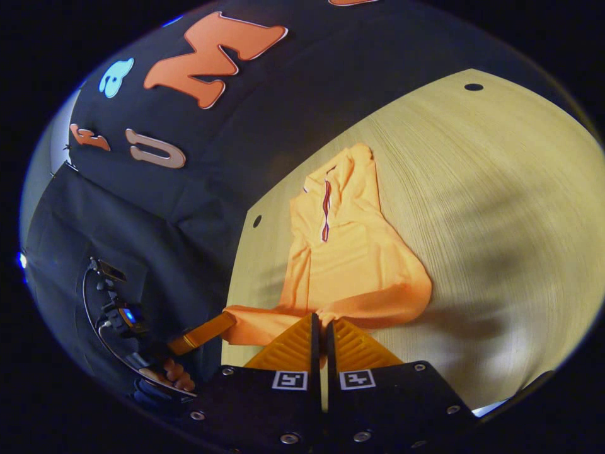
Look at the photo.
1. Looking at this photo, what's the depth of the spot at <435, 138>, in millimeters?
269 mm.
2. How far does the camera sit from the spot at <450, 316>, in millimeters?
146 mm or so.
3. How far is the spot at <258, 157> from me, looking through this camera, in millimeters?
Estimated at 660 mm.
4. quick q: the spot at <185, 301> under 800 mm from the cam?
no
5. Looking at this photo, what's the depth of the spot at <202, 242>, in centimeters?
I'd say 97.8 cm.
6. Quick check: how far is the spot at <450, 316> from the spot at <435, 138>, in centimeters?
My estimate is 32.2 cm.
